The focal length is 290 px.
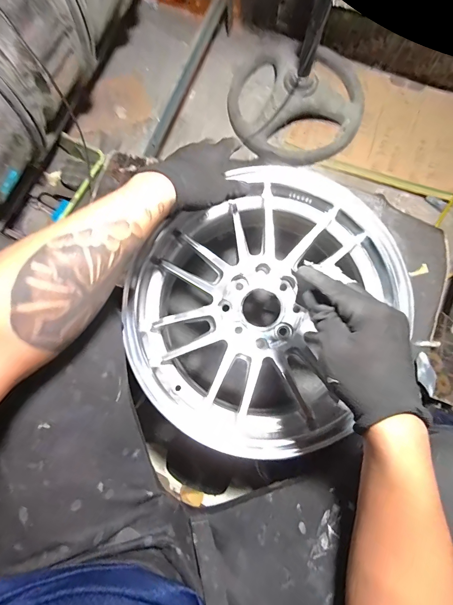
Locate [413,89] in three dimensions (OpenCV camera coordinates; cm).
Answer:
(58.7, -66.6, 91.3)

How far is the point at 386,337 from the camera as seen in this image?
0.22m

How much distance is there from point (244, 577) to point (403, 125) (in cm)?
115.2

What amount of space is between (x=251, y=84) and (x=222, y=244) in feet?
2.24

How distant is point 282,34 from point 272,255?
3.149 feet

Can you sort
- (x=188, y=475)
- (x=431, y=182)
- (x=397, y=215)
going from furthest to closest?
(x=431, y=182) → (x=188, y=475) → (x=397, y=215)

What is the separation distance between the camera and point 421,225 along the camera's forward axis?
2.164 feet

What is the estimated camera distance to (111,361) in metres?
0.34

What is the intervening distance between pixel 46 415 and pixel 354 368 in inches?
11.49

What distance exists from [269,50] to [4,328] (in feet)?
3.86

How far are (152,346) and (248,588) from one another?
309 millimetres

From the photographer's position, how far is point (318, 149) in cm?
87.9

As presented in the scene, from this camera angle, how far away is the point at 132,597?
287 millimetres

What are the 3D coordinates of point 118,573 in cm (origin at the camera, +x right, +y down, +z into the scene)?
(-11.3, 28.3, 30.5)

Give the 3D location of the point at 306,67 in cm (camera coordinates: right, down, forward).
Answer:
(21.1, -61.9, 77.1)

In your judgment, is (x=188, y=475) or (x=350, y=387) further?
(x=188, y=475)

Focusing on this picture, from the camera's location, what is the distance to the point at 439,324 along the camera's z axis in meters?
0.61

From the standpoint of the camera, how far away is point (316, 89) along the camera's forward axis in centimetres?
86.1

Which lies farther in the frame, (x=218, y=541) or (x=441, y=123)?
(x=441, y=123)

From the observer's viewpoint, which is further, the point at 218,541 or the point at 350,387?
the point at 218,541

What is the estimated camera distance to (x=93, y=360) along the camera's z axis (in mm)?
313

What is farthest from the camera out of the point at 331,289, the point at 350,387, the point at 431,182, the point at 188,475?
the point at 431,182

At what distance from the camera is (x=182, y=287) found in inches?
24.23
